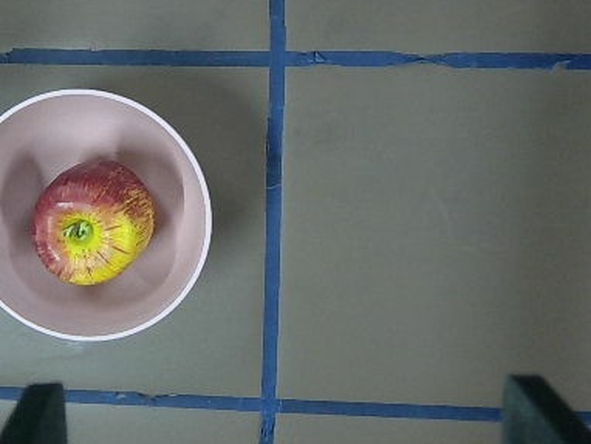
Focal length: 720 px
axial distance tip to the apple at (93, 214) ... 0.25 m
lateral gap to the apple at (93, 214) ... left: 0.09 m
